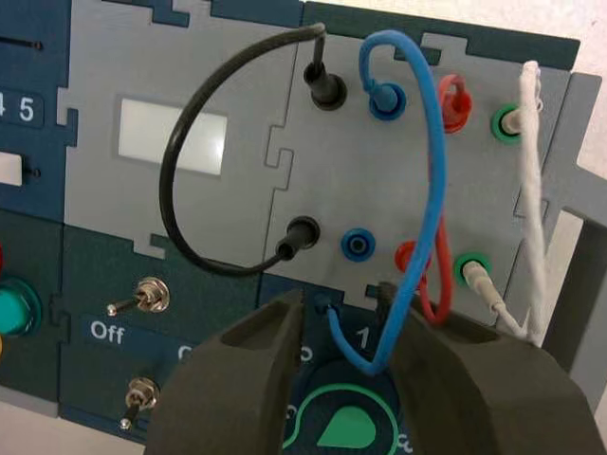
More than 70 millimeters between the camera and the green-marked knob at (348, 421)?
(A) No (B) Yes
=> (B)
Depth reading at the grey panel at (194, 47)?
(A) 259 millimeters (B) 103 millimeters (C) 163 millimeters (D) 413 millimeters
=> (C)
Between the green-marked knob at (348, 421) and the surface at (263, 296), how far is it?
(A) 62 millimeters (B) 184 millimeters (C) 107 millimeters (D) 36 millimeters
=> (A)
